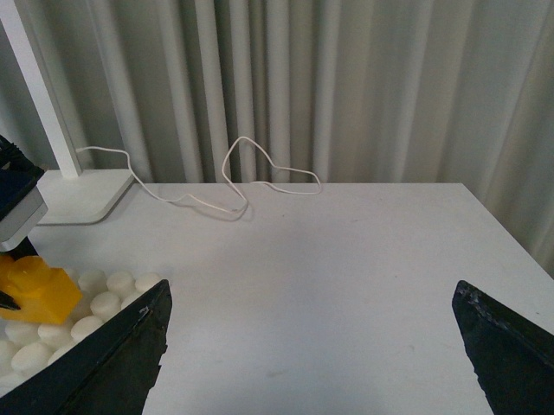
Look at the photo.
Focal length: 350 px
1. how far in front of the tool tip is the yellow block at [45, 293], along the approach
123 mm.
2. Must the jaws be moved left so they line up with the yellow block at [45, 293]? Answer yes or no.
Yes.
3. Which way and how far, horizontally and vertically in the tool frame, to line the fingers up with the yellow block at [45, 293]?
190 mm left, then 120 mm down.
